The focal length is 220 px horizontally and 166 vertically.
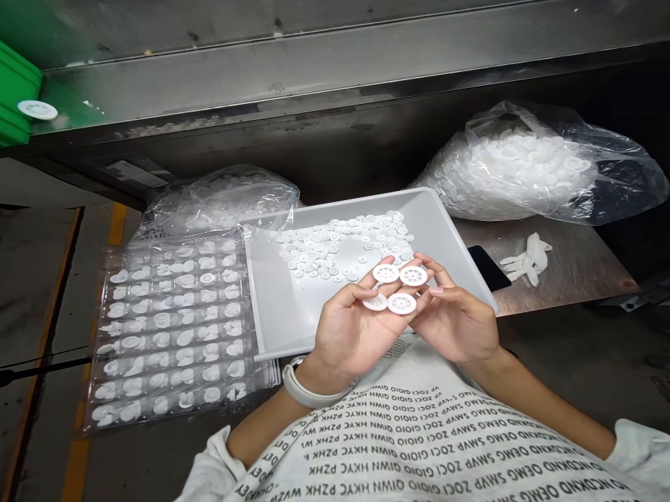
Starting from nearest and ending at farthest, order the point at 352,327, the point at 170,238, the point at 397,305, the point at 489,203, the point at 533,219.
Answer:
the point at 352,327 < the point at 397,305 < the point at 489,203 < the point at 170,238 < the point at 533,219

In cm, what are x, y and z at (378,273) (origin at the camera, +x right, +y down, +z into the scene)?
(4.7, 3.2, 24.0)

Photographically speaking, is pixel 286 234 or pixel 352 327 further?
pixel 286 234

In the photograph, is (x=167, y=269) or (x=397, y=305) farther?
(x=167, y=269)

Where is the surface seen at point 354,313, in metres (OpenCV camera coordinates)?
(0.018, 0.076, 0.203)

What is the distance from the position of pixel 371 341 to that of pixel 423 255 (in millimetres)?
132

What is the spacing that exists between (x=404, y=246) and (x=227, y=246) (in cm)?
43.1

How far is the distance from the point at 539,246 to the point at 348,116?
0.60 meters

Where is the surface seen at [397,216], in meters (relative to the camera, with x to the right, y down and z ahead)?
(0.169, -0.126, 0.596)

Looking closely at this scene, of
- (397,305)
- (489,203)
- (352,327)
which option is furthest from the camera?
(489,203)

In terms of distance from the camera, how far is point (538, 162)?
1.208 feet

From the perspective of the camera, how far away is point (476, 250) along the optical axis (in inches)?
20.51

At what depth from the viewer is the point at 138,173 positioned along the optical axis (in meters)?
0.52

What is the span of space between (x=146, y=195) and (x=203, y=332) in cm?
43.2

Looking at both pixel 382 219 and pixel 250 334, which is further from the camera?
pixel 382 219

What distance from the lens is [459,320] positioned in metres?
0.21

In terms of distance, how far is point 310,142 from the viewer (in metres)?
0.50

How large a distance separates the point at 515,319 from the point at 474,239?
3.215ft

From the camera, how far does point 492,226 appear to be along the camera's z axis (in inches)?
22.95

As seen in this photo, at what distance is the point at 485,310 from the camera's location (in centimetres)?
18.8

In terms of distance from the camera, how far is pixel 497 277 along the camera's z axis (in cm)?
50.3

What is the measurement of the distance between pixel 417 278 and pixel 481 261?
1.285 ft

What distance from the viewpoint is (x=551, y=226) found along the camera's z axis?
55.9cm
